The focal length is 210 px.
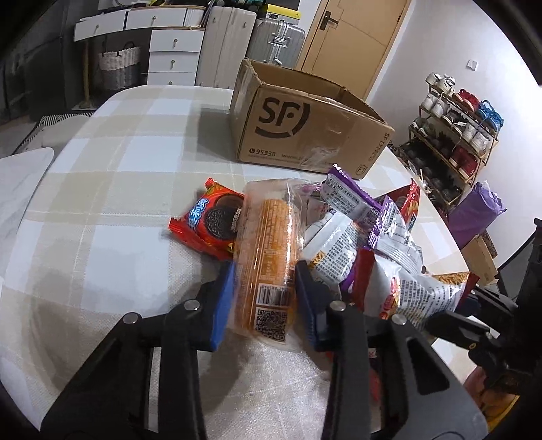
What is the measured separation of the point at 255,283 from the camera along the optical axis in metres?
0.108

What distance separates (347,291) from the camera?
0.131 meters

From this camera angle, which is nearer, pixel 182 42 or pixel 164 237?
pixel 164 237

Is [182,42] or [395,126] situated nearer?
[182,42]

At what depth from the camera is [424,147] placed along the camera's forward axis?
1553mm

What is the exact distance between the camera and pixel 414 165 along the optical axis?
5.084ft

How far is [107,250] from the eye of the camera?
0.477 ft

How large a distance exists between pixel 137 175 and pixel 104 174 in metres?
0.048

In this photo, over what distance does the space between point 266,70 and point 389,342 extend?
38.1 centimetres

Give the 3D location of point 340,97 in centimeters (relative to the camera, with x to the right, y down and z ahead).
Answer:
(14.7, -22.4, 34.2)

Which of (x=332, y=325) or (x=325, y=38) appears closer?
(x=332, y=325)

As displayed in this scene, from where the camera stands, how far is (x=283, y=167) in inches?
11.92

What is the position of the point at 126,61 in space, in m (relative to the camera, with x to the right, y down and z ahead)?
(-1.126, -1.228, 1.070)

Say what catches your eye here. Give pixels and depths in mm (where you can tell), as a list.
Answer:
- open SF box [305, 135]: 249 mm
- shoe rack [457, 135]
- red cookie pack [207, 223]: 169 mm
- orange pack [268, 257]: 115 mm

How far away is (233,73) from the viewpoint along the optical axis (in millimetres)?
1463

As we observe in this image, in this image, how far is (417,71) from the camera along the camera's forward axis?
1.594 metres

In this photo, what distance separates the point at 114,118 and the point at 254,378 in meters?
0.430

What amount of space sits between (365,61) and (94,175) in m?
3.092
